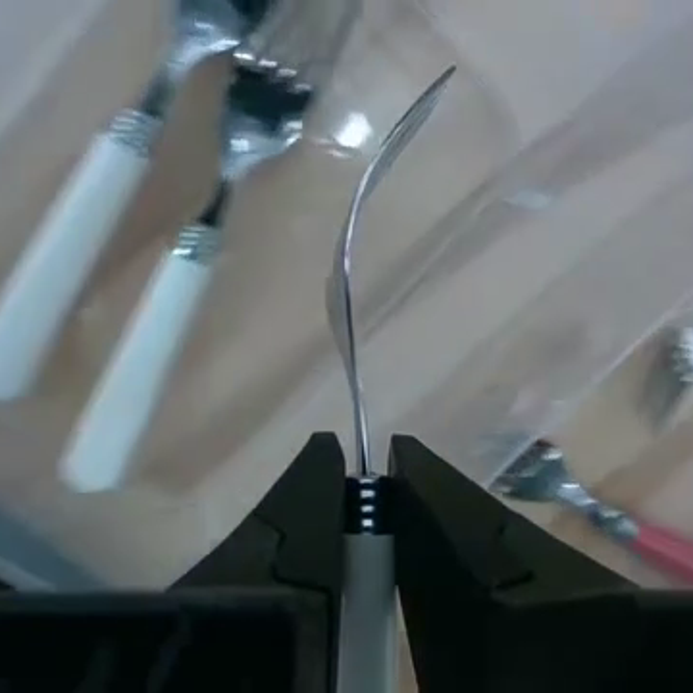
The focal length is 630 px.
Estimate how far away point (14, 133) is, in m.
0.167
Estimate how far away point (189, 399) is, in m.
0.207
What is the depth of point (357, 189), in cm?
18.6
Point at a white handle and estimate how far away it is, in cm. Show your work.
Location: (120, 410)
Endpoints: (110, 362), (163, 386)
Span in the image = √((163 - 110)² + (386 - 362)²) = 58 px
Real span ≈ 1.7 cm
Depth = focal length × real span / span in the image = 630 × 1.7 / 58 = 18.5 cm
